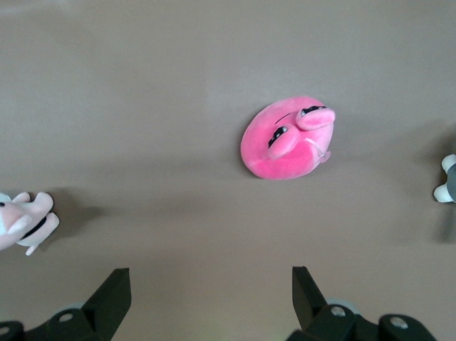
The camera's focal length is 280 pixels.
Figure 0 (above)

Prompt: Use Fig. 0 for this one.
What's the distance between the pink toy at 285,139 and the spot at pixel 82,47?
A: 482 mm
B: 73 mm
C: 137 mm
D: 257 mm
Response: A

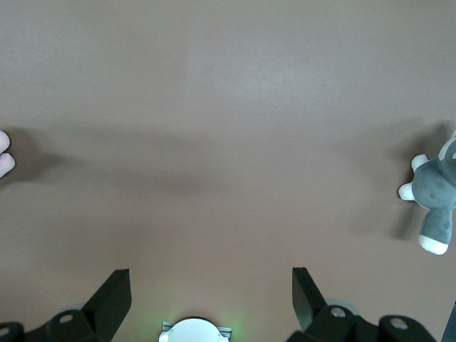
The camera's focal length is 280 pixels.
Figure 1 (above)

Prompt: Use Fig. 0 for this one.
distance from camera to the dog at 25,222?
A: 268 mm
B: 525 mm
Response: B

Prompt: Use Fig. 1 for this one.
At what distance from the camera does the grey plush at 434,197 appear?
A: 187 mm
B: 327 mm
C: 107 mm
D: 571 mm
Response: D

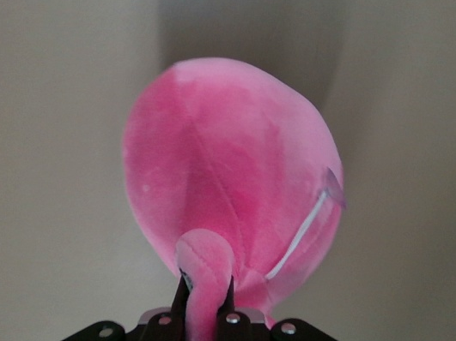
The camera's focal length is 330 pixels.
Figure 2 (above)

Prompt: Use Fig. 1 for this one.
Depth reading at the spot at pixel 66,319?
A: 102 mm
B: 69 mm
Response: A

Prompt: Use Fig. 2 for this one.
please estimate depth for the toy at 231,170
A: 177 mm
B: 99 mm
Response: A

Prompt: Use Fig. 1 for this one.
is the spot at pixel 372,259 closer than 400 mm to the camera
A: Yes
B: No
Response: B

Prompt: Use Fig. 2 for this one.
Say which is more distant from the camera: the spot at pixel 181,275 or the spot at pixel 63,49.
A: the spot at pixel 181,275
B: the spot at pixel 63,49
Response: B

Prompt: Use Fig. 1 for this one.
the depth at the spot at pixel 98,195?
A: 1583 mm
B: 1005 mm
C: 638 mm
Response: C

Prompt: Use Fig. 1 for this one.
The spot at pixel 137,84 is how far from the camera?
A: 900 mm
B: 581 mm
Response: B

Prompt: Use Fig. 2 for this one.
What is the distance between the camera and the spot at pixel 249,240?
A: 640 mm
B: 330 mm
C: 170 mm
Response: C

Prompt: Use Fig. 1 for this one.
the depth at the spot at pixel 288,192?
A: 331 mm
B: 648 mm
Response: B

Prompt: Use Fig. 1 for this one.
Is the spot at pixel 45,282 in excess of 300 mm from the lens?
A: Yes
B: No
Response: A

